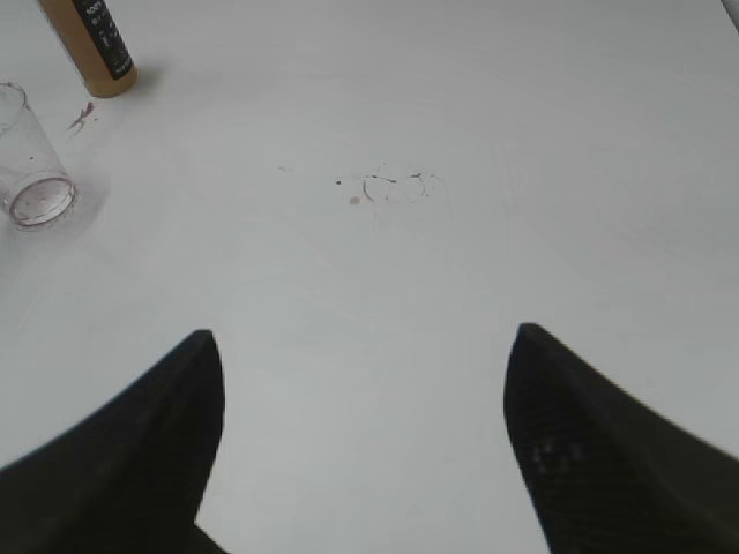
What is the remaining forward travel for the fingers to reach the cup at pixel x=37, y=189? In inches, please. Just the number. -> 12.6
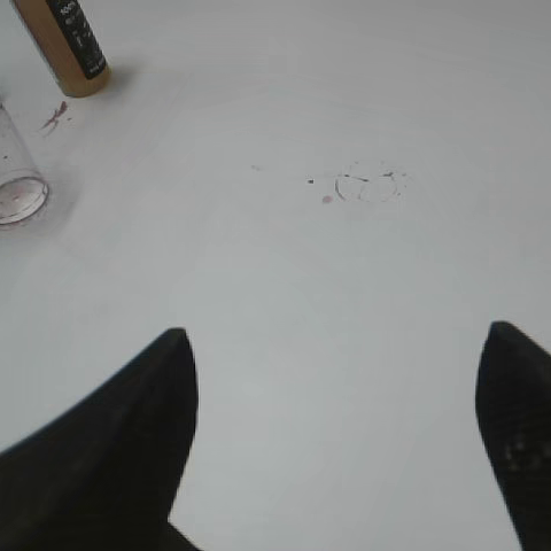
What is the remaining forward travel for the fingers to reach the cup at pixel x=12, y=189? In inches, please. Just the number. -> 12.6
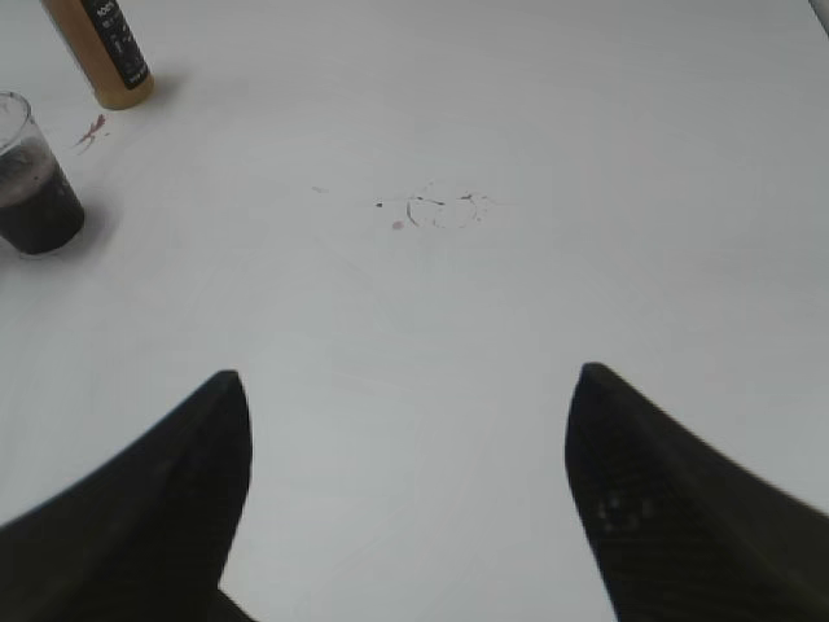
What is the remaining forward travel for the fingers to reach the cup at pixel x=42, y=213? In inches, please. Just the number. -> 12.6
